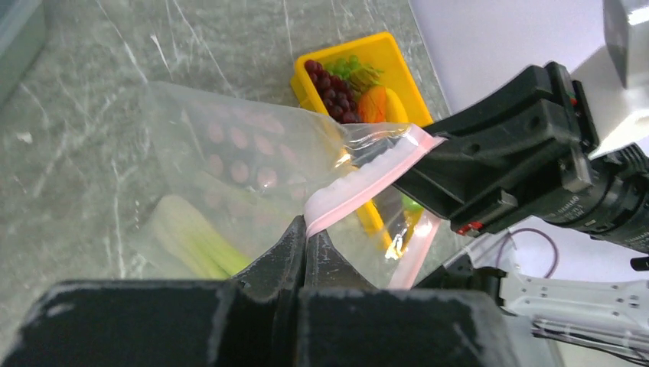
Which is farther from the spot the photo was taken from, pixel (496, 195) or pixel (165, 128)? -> pixel (165, 128)
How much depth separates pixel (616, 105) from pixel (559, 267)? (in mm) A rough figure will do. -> 634
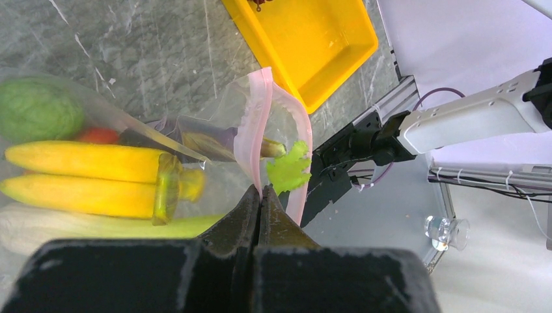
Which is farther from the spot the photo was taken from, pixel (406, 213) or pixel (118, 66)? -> pixel (406, 213)
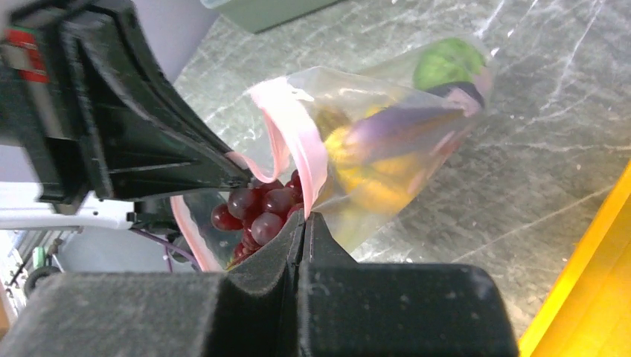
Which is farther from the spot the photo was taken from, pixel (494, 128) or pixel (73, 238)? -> pixel (73, 238)
